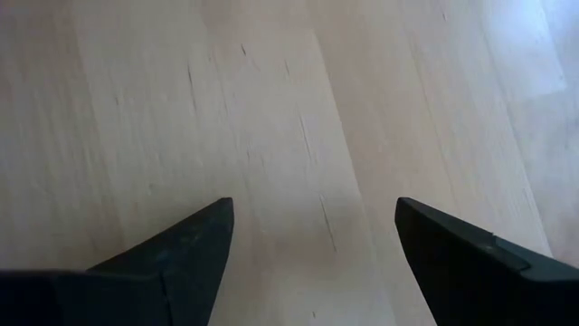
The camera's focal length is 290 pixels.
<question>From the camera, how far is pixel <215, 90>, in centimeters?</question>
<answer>12.1 centimeters</answer>
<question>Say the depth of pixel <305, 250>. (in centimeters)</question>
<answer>12.2 centimeters</answer>
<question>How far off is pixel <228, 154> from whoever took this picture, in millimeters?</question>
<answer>119 millimeters</answer>
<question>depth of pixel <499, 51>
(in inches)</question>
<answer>6.3 inches</answer>
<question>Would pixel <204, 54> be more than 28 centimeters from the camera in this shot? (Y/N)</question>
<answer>N</answer>
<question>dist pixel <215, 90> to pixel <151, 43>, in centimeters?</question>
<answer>3.1 centimeters</answer>
